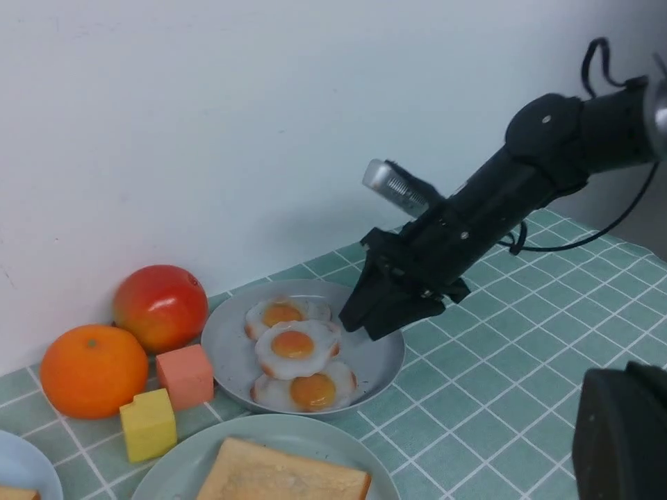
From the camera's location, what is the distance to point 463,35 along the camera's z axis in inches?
29.00

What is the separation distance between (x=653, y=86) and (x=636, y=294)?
16.73 inches

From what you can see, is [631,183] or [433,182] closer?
[433,182]

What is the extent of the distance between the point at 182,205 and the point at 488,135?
475 millimetres

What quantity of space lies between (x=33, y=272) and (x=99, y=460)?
0.159 meters

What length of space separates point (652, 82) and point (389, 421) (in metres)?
0.337

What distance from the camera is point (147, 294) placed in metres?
0.544

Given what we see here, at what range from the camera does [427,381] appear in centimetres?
59.3

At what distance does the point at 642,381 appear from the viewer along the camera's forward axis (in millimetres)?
104

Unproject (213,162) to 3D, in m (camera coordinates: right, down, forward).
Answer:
(-0.110, -0.081, 0.589)

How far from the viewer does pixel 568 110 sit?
0.446m

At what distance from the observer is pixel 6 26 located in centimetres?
43.0

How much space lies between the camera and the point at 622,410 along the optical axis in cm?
9.5

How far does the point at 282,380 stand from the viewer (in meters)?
0.560

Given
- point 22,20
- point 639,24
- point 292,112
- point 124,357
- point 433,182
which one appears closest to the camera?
point 22,20

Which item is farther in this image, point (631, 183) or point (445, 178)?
point (631, 183)

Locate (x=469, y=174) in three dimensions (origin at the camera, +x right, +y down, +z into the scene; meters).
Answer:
(0.195, -0.108, 0.890)

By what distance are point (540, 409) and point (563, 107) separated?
282 mm

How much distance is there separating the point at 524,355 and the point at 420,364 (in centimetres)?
11.7

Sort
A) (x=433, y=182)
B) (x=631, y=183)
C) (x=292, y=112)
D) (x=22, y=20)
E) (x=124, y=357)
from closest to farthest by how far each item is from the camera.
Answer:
(x=22, y=20)
(x=124, y=357)
(x=292, y=112)
(x=433, y=182)
(x=631, y=183)

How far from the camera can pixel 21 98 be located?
45.7 centimetres

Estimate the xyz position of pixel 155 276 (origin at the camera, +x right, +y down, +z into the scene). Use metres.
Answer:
(-0.154, 0.023, 0.560)

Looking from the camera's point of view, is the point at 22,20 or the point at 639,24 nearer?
the point at 22,20
